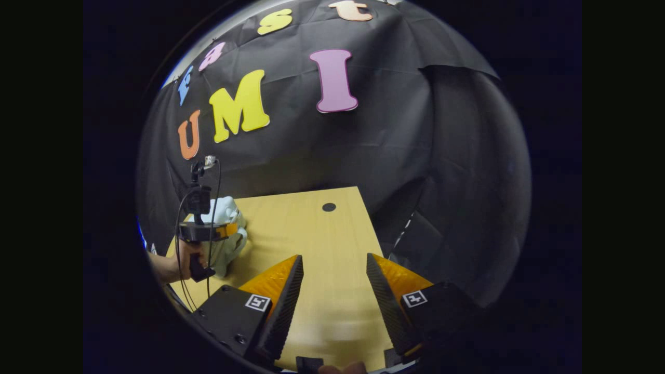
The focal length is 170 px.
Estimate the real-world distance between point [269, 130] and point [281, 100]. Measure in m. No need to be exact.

about 0.15 meters

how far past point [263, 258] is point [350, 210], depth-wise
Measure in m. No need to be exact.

about 0.18 meters

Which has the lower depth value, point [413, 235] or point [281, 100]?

point [281, 100]

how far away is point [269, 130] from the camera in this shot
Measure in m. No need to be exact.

about 0.60 meters

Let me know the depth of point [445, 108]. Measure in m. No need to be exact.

about 0.51 meters

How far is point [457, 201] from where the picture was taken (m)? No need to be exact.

about 0.58 meters

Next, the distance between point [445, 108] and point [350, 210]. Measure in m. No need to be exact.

about 0.65 meters

